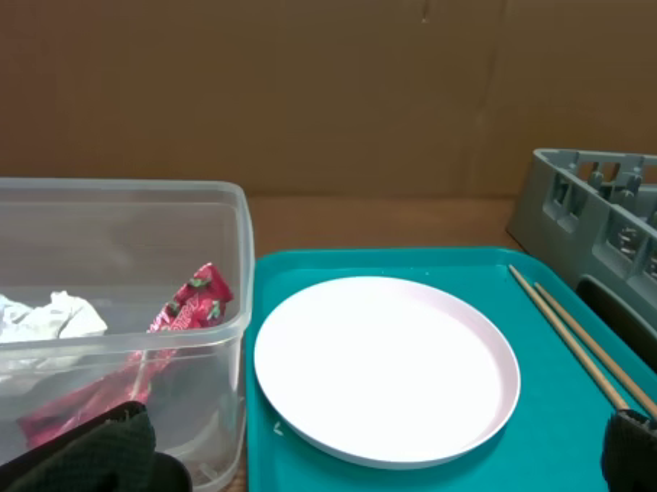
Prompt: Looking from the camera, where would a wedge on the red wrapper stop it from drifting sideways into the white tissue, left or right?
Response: Left.

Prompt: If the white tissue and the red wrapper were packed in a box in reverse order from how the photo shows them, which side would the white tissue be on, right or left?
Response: Right.

